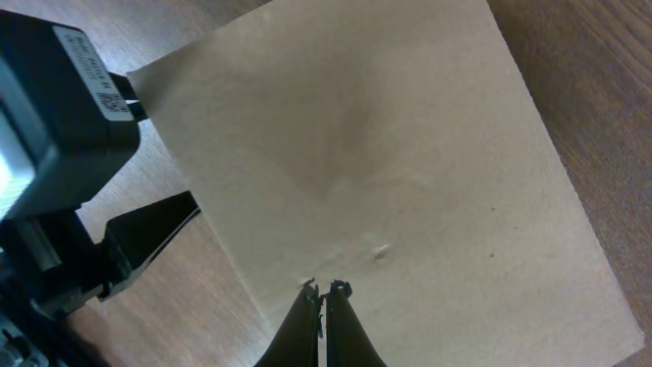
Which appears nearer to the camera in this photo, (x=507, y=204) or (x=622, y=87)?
(x=507, y=204)

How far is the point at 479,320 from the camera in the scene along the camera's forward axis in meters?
0.134

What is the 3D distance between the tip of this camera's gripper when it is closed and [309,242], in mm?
36

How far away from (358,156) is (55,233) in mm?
120

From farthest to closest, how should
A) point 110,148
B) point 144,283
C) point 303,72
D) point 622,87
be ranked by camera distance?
1. point 144,283
2. point 622,87
3. point 303,72
4. point 110,148

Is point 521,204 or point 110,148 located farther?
point 521,204

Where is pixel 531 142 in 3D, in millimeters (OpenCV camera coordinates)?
(86, -17, 135)

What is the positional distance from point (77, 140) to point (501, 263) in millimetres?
150

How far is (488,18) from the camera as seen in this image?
133 millimetres

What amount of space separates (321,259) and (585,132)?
0.211 meters

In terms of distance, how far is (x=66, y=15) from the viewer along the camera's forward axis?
270mm

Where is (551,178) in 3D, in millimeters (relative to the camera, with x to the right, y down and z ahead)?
(95, -2, 136)

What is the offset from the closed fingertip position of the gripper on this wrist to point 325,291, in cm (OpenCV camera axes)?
(0.1, 0.8, 3.5)

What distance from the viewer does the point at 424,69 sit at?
130 millimetres

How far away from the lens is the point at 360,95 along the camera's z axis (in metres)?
0.128

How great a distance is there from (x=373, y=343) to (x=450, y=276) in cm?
4.1

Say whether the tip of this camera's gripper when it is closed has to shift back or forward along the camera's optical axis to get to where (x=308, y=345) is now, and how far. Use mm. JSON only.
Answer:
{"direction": "back", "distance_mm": 31}

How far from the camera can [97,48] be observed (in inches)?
10.63

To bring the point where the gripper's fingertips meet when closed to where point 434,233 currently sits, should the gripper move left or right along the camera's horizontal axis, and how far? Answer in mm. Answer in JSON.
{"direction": "right", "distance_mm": 45}

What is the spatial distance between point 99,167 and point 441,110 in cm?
11.9

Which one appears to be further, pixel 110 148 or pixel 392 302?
pixel 392 302

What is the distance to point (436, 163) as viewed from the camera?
0.131 metres

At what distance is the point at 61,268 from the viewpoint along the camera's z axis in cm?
12.2

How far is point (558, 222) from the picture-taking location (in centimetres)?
13.6

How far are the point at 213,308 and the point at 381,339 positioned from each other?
0.205 metres

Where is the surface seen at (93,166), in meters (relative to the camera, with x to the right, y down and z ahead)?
(-0.063, -0.004, 0.089)

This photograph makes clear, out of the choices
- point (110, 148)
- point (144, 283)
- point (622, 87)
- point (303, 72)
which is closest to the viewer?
point (110, 148)
